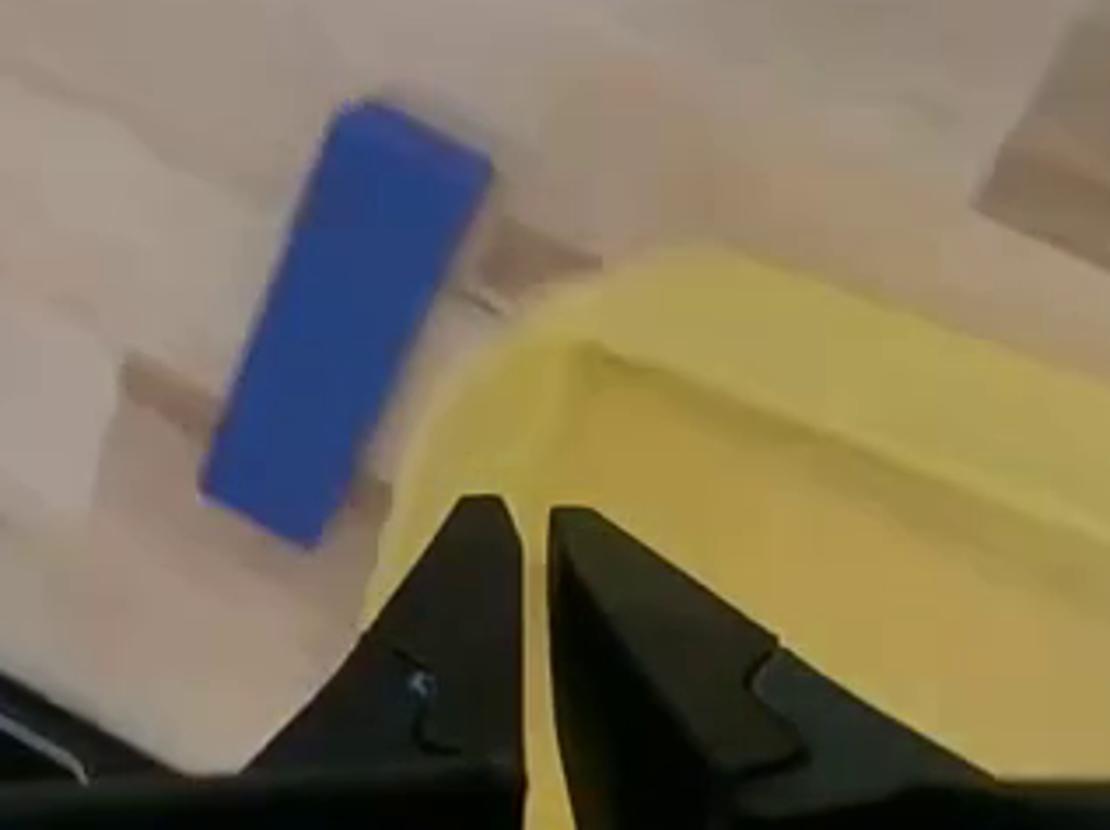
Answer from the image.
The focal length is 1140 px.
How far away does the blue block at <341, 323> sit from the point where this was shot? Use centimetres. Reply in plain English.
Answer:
Relative to the camera, the blue block at <341, 323> sits at a depth of 19.0 centimetres.
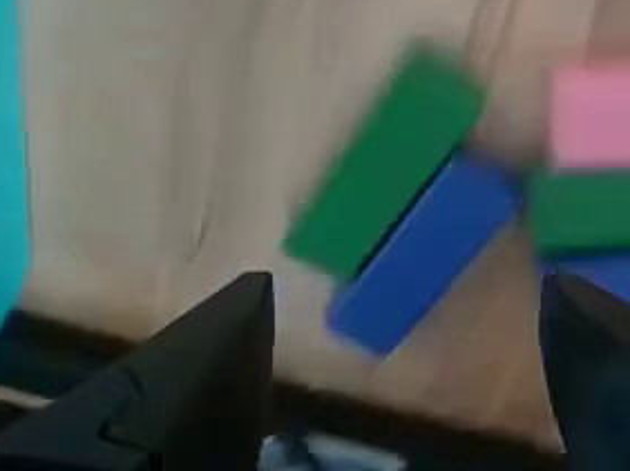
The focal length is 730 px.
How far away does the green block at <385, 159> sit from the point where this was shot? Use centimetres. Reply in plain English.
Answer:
Relative to the camera, the green block at <385, 159> sits at a depth of 20.9 centimetres.
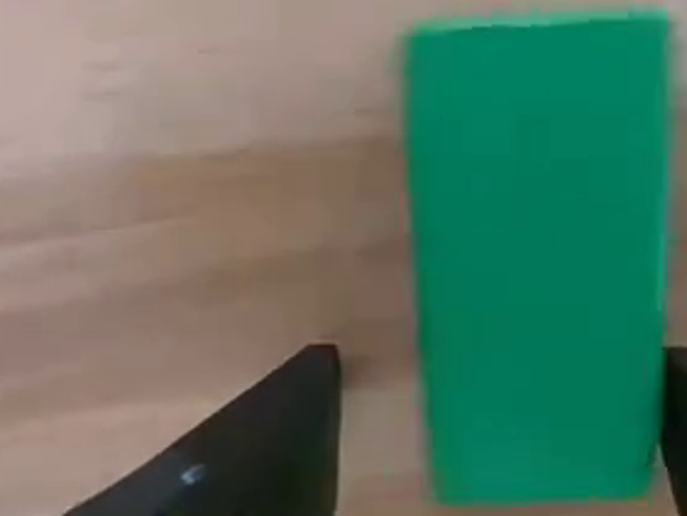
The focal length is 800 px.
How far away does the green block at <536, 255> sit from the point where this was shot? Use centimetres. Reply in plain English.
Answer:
Relative to the camera, the green block at <536, 255> sits at a depth of 9.0 centimetres.
